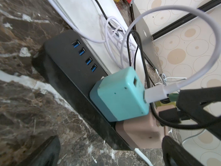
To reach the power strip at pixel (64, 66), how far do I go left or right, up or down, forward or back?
1.6 in to the left, 2.2 in up, 1.2 in forward

